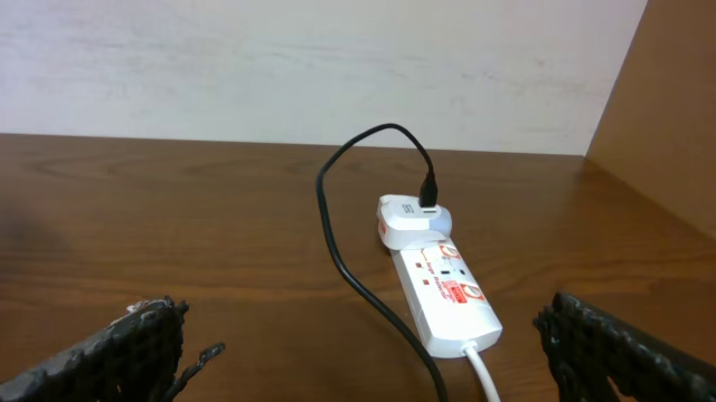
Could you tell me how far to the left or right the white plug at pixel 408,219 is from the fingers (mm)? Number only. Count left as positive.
-50
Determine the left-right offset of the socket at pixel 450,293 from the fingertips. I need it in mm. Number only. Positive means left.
-80
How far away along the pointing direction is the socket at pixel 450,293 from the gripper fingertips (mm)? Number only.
177
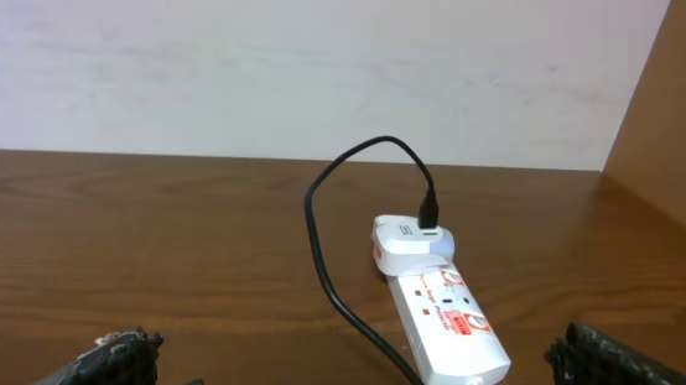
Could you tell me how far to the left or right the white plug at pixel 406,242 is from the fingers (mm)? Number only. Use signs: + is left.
-50
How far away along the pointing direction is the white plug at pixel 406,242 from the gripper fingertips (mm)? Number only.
238
